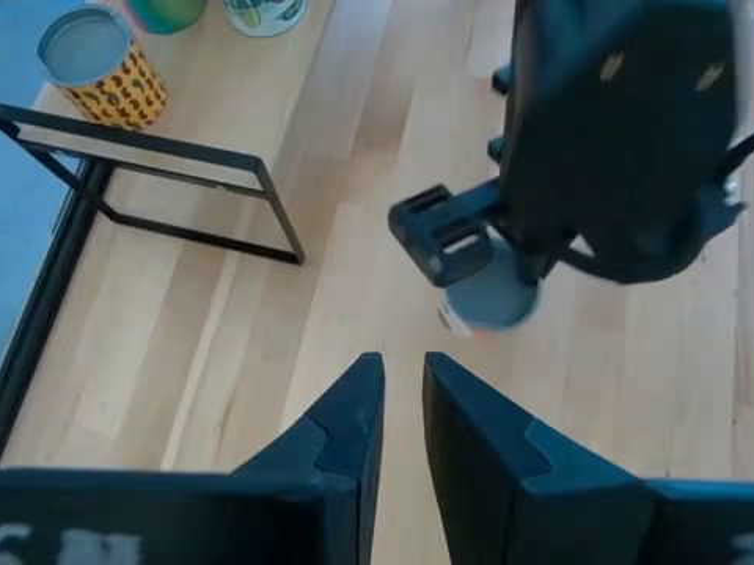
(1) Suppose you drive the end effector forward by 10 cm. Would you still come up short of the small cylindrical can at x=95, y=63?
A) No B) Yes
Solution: B
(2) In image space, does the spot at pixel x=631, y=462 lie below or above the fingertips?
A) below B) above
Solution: A
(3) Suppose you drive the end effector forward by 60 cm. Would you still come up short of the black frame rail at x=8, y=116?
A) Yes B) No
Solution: B
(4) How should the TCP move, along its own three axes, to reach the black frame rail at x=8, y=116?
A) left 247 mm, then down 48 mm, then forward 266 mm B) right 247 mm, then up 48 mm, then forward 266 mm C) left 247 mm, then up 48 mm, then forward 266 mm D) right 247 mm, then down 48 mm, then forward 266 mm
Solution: C
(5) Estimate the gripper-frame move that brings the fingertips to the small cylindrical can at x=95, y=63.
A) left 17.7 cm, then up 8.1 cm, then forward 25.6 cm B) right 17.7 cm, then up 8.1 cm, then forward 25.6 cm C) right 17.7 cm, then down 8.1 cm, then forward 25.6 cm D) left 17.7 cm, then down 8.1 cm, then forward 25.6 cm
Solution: A
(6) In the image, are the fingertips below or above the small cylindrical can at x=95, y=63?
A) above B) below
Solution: B
